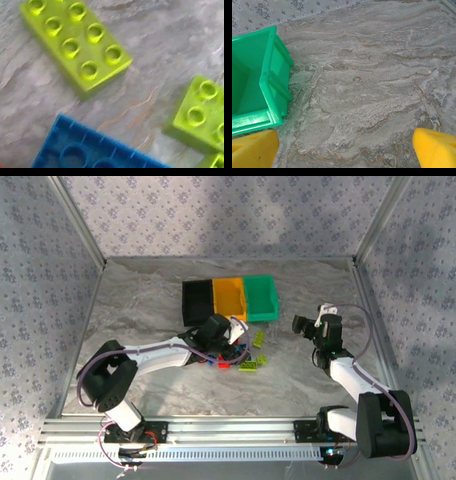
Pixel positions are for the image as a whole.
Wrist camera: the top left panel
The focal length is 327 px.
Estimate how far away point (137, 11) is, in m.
0.205
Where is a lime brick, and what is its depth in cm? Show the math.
Position in the image: (75, 37)
Opposite edges: (50, 54), (96, 18)
Size in the image = √((96 − 50)² + (54 − 18)²) = 58 px
Actual size ≈ 3.3 cm
Distance = focal length × actual size ÷ size in the image = 327 × 3.3 ÷ 58 = 18.6 cm
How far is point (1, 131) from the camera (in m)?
0.179
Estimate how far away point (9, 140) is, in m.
0.177
